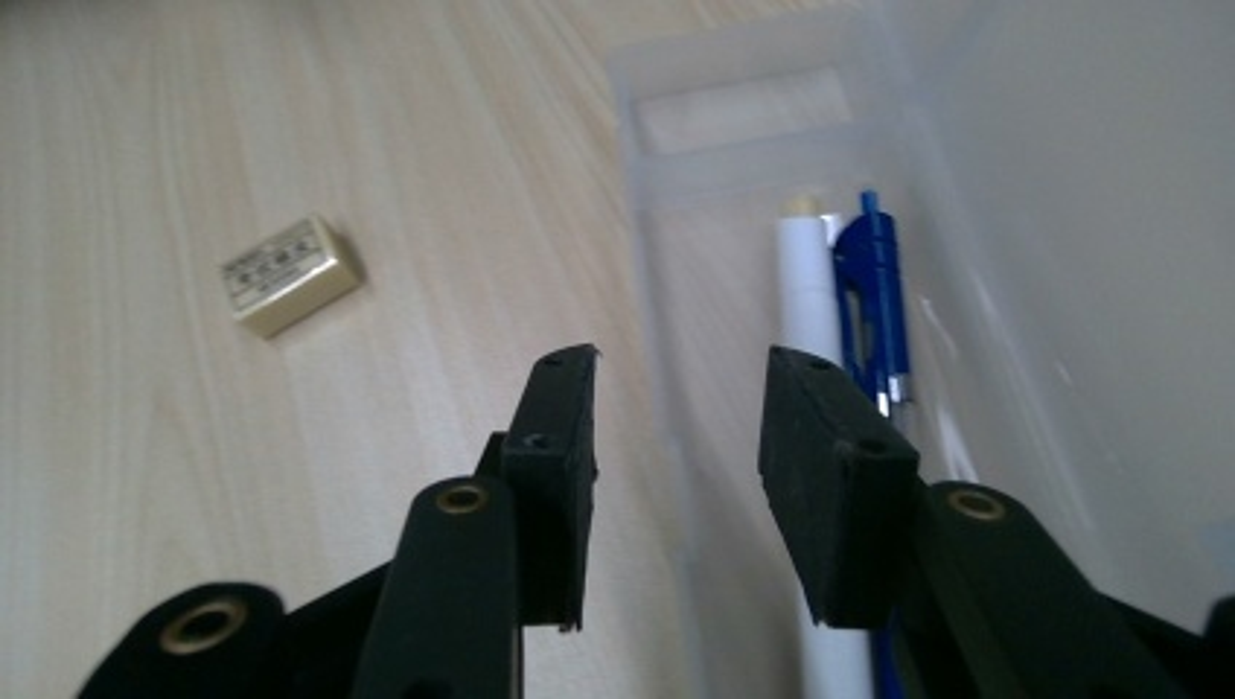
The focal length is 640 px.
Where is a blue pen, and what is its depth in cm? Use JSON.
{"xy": [863, 254], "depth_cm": 15.4}
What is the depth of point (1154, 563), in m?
0.13
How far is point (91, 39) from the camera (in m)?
0.25
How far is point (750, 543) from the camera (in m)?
0.14
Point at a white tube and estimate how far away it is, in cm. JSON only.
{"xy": [837, 668], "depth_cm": 12.0}
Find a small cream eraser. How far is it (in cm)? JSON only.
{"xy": [298, 269], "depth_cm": 17.4}
